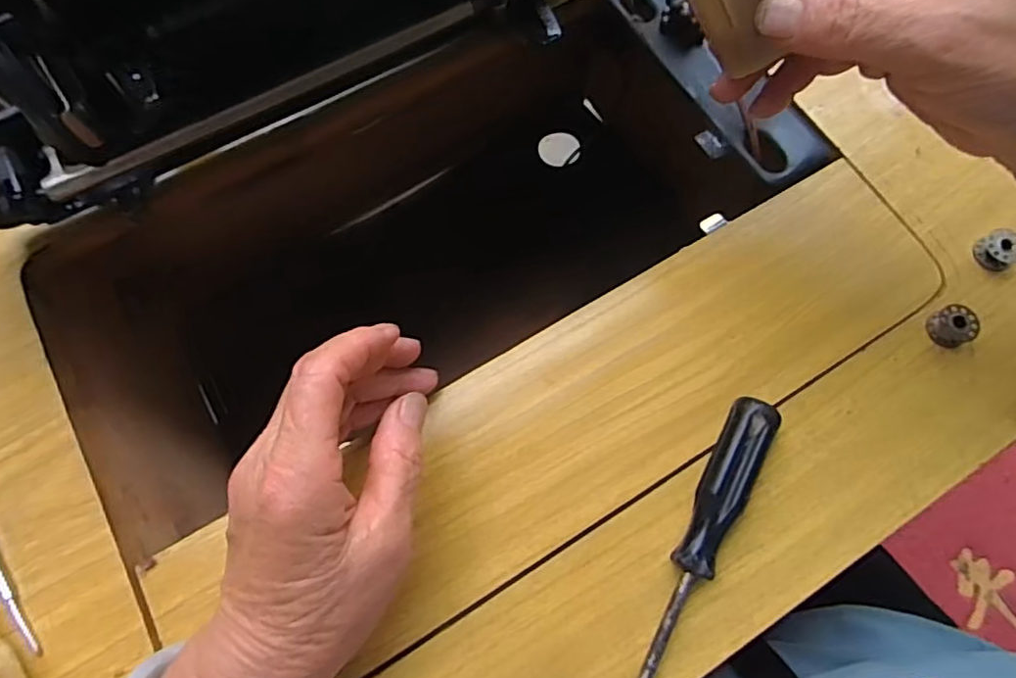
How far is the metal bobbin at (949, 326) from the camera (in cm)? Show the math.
Opposite edges: (924, 326), (980, 326)
True size ≈ 2.9 cm
Size in the image = 980 − 924 = 56 px
Focal length ≈ 610 px
Distance = focal length × true size / size in the image = 610 × 2.9 / 56 = 31.6 cm
